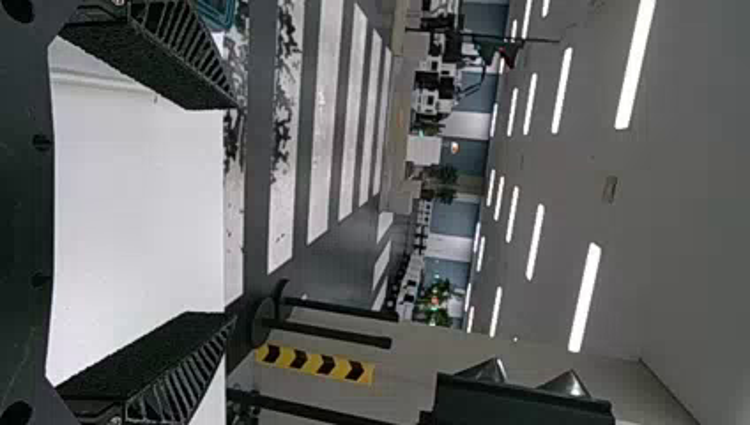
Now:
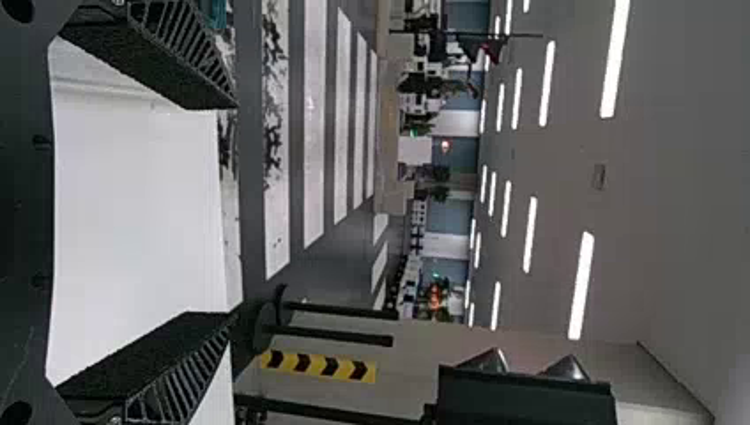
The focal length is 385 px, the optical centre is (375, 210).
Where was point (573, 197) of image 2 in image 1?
[582, 207]
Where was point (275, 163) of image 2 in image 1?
[282, 157]
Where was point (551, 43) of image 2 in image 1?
[568, 49]
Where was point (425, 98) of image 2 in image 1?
[437, 98]
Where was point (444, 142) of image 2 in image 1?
[454, 143]
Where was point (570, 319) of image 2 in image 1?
[571, 330]
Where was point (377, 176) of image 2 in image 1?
[384, 174]
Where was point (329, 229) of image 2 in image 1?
[334, 225]
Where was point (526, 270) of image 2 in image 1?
[529, 277]
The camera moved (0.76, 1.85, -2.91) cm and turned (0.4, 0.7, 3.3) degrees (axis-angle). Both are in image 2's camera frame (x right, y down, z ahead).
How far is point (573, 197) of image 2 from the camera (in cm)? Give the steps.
Match in image 1: (582, 207)
Lens distortion: small
Corrected for the turn = (582, 207) rotated by (-0.4, -0.7, -3.3) degrees = (576, 198)
Shift in x = 576 − 573 = 3 px, too small to triangulate
Depth ≈ 447.7 cm
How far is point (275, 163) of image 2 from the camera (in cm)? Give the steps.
Match in image 1: (282, 157)
Lens distortion: small
Corrected for the turn = (282, 157) rotated by (-0.4, -0.7, -3.3) degrees = (274, 165)
Shift in y = 165 − 163 = 2 px, too small to triangulate
Depth ≈ 262.3 cm
